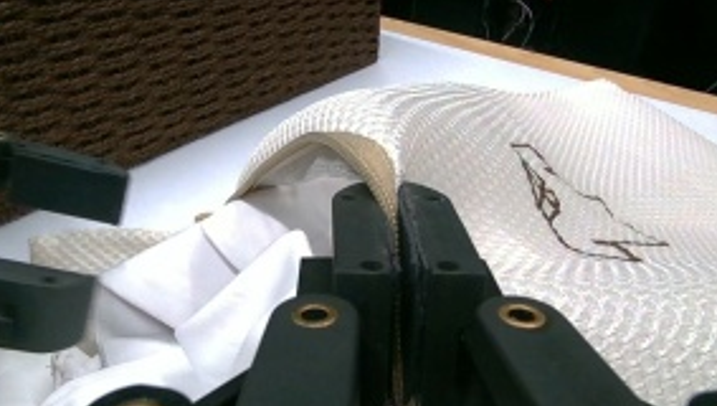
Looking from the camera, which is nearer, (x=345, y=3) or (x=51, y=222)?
(x=51, y=222)

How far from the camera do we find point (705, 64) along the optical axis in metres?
1.528

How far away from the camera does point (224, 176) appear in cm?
34.1

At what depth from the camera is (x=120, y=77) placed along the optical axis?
317mm

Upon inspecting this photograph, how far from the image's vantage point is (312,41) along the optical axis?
16.63 inches

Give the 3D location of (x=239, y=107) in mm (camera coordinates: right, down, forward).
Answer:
(-86, -68, 394)

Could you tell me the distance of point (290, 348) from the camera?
65 mm

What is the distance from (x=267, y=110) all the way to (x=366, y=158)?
0.983ft

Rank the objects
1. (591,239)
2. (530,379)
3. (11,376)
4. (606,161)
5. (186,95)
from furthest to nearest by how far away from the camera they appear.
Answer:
(186,95) → (606,161) → (591,239) → (11,376) → (530,379)

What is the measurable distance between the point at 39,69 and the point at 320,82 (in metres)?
0.215

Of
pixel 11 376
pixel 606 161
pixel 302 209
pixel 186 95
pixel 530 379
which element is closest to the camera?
pixel 530 379

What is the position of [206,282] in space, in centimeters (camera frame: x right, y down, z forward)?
(-5.5, 2.9, 19.6)

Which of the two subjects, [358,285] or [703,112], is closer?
[358,285]

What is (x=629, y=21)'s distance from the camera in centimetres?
155.0

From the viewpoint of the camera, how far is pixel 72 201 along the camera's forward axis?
198mm

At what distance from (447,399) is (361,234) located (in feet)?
0.094

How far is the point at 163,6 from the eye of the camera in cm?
32.0

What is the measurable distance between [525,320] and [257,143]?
319 mm

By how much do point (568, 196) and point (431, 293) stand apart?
7.87 inches

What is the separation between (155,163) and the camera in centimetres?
35.2

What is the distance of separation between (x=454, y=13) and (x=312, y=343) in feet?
5.494

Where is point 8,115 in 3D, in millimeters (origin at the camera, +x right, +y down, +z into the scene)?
(-184, -46, 282)
